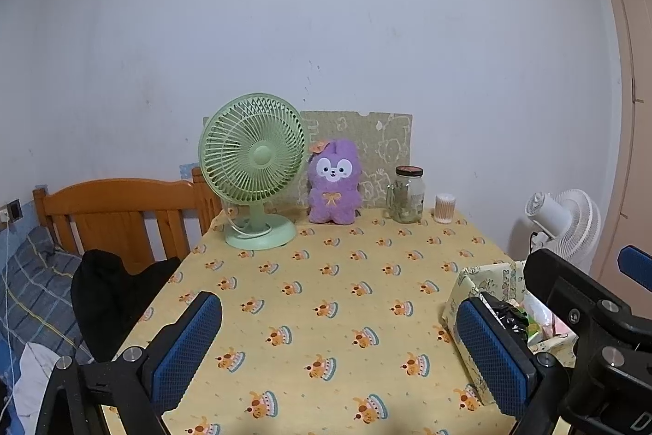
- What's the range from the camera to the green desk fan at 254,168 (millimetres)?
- 496 millimetres
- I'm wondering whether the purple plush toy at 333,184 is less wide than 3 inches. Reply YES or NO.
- NO
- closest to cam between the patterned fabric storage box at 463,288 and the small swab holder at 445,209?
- the patterned fabric storage box
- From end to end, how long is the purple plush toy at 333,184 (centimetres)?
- 22 centimetres
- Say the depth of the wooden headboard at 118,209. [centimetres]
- 75 centimetres
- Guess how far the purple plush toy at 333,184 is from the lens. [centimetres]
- 71 centimetres
